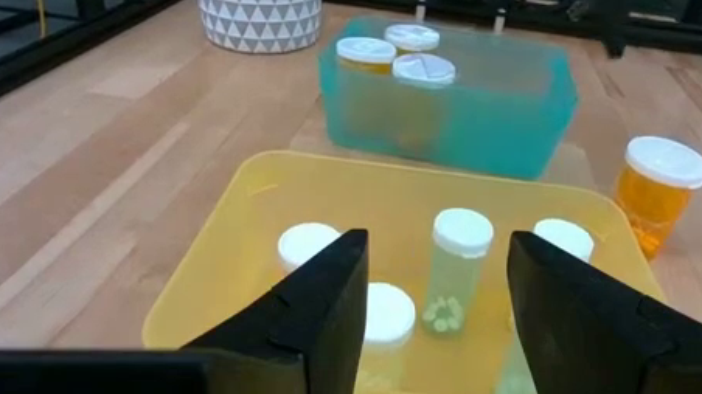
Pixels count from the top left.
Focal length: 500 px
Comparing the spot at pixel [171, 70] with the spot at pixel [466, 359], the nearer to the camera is the spot at pixel [466, 359].
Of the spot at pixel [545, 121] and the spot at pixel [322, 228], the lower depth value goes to the spot at pixel [322, 228].
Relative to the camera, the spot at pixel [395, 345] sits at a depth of 0.183 metres.
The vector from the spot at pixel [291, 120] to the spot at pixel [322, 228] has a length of 0.223 metres.
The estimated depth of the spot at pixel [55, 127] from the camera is 0.397 metres.
